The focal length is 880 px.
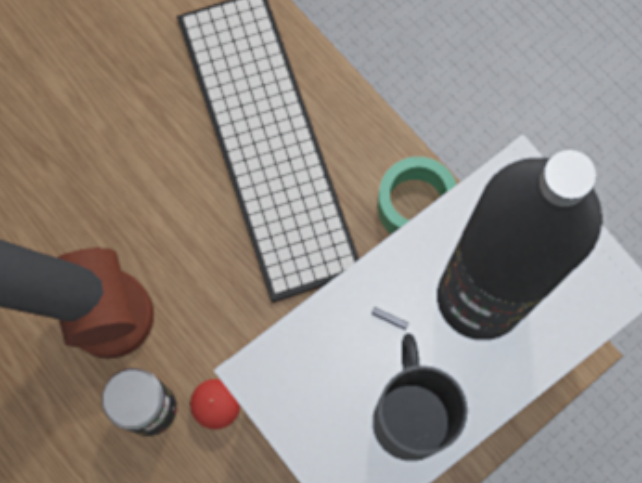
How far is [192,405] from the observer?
1087 millimetres

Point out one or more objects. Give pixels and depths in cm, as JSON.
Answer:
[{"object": "keyboard", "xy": [268, 145], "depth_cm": 122.2}, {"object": "bottle", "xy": [520, 244], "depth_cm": 59.5}, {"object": "mug", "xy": [418, 409], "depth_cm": 80.8}]

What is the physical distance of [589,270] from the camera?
0.852 meters

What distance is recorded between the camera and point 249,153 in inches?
47.99

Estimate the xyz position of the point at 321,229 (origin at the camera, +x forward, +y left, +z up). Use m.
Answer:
(1.186, -0.001, 0.014)

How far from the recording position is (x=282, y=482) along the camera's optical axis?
1.103 metres

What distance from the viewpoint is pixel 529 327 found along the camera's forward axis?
32.87 inches

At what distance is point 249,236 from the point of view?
3.900ft

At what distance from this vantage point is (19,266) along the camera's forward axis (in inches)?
34.84

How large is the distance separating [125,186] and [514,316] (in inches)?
26.26

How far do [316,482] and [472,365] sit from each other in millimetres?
184

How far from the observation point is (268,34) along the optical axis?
1271 millimetres

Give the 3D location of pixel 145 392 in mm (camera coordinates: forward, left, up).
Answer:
(1029, 208, -179)

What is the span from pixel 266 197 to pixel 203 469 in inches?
14.55
